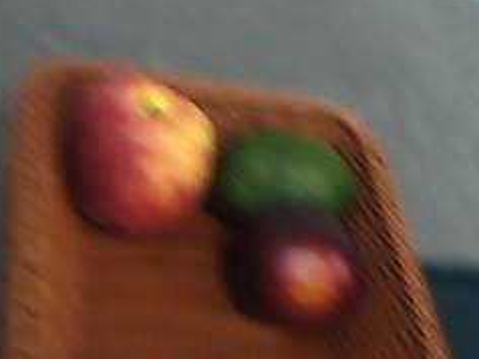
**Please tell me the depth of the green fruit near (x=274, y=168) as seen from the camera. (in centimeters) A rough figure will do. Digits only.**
47

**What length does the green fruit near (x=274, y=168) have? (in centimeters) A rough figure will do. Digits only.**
7

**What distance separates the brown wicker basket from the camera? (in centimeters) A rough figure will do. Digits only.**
44

